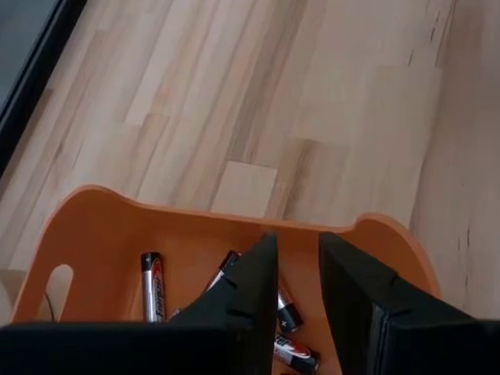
Input: If you faced the camera, which of your ears, left or right, would be nearer to the orange tray at (106, 228)?
(1) left
(2) right
Output: 2
Input: If the battery at (150, 258) must leave the photo by the nearest side, which way does it travel, right or left?
(1) right
(2) left
Output: 2
